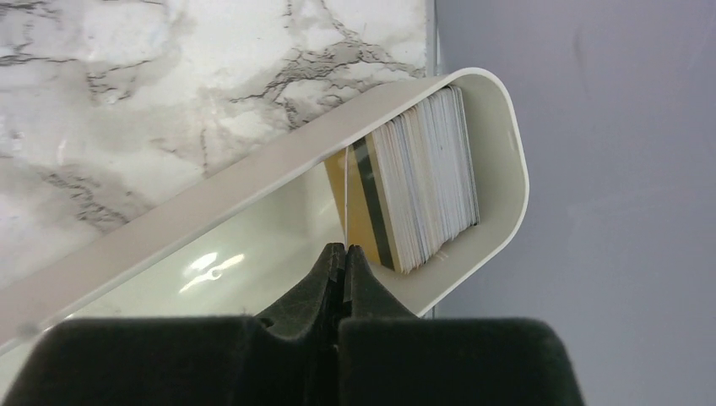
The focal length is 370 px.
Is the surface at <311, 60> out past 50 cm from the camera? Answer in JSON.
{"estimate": false}
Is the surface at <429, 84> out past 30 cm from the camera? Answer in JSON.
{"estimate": false}
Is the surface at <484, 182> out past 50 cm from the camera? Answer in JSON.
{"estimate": false}
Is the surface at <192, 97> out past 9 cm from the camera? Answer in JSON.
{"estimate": true}
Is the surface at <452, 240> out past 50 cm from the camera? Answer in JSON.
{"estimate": false}
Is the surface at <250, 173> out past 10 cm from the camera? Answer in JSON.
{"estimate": true}
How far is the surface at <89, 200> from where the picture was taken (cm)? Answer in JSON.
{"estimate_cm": 17.3}
